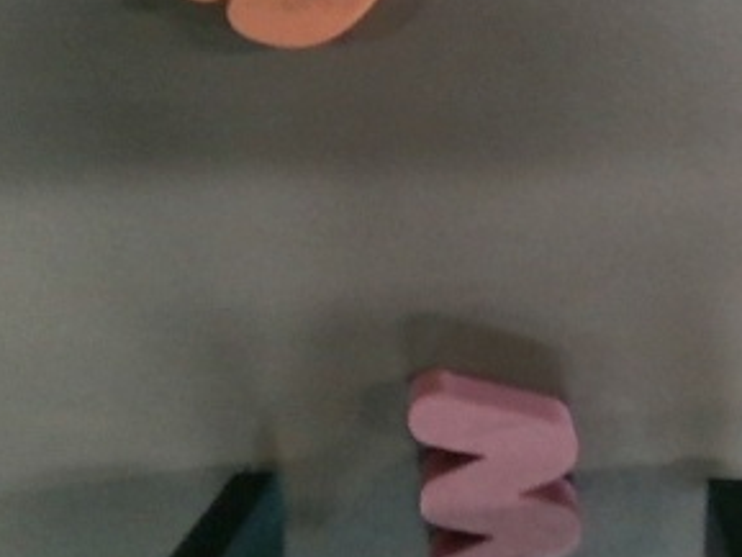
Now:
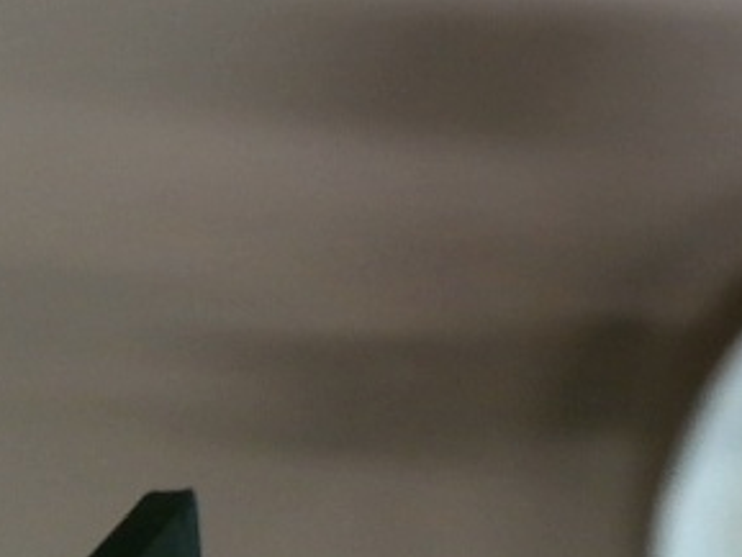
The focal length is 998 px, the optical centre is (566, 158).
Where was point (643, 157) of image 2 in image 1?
out of view
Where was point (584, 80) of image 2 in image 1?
out of view
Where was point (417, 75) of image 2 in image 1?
out of view
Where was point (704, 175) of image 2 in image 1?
out of view
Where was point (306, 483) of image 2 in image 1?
out of view
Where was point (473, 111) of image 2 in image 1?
out of view
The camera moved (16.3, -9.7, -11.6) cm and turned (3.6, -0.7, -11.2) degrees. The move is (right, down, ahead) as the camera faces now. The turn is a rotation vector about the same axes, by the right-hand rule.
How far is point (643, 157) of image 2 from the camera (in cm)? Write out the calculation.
Match in image 1: out of view, so can't triangulate
Depth: about 23.6 cm
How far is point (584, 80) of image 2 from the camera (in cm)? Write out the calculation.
Match in image 1: out of view, so can't triangulate
Depth: about 23.2 cm
